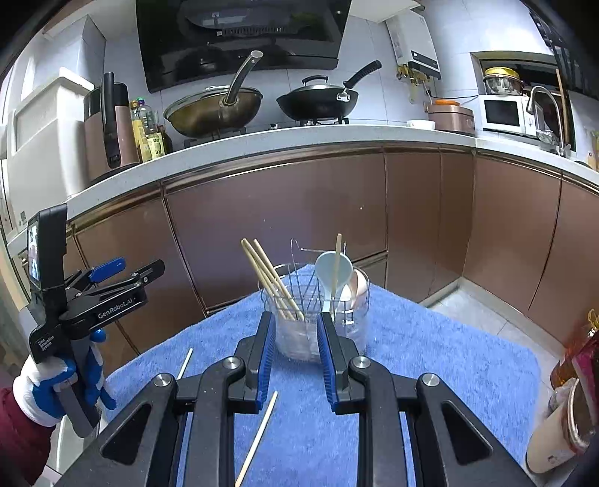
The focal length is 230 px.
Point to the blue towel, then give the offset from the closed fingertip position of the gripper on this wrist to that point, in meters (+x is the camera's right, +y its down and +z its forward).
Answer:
(431, 360), offset (0.205, 0.114, 0.155)

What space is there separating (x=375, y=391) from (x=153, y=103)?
1.147 m

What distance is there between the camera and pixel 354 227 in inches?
24.18

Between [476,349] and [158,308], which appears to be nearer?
[476,349]

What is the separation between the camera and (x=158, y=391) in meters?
0.060

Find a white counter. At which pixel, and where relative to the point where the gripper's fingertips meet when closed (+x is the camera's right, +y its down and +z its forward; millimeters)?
(300, 139), offset (8, -304, 329)

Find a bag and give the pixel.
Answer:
(563,395)

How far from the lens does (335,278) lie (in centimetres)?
29.4

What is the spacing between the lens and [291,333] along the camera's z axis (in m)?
0.305

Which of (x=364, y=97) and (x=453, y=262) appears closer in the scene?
(x=453, y=262)

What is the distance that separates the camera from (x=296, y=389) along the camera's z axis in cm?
29.1

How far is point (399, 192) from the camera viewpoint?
62.7 cm

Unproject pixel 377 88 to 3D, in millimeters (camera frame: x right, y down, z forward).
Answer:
(475, -1003, 1004)

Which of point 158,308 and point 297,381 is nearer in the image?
point 297,381

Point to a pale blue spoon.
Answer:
(331, 268)

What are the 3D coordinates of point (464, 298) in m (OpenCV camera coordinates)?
(0.897, 0.197, 0.983)

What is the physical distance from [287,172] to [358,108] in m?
0.904

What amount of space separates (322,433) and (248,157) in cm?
49.9

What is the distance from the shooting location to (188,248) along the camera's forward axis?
0.473 metres

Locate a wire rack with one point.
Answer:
(316,318)

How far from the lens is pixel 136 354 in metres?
0.510

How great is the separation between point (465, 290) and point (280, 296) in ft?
3.791
